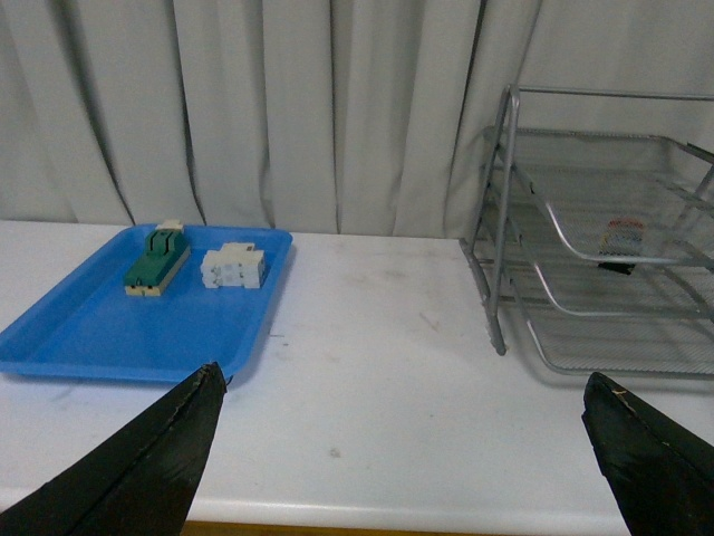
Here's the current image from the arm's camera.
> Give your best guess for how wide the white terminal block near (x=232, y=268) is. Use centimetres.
8.3 centimetres
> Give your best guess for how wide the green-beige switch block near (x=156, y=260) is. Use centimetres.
5.4 centimetres
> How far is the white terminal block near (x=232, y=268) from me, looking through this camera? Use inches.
23.3 inches
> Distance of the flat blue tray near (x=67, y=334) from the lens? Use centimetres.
51.1 centimetres
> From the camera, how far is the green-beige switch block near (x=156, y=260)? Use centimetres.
60.1 centimetres
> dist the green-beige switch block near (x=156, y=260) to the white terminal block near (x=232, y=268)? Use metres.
0.107 metres
